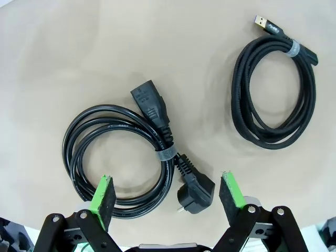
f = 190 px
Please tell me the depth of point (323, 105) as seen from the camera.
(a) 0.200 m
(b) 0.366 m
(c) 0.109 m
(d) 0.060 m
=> a
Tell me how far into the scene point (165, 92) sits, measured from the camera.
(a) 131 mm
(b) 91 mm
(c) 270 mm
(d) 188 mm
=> d
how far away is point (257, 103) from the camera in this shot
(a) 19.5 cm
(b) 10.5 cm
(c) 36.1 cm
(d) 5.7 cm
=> a
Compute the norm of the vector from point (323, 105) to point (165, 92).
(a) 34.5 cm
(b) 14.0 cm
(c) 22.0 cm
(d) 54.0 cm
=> c
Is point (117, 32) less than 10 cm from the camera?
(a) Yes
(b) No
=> b
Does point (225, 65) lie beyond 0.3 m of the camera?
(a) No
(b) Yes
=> a
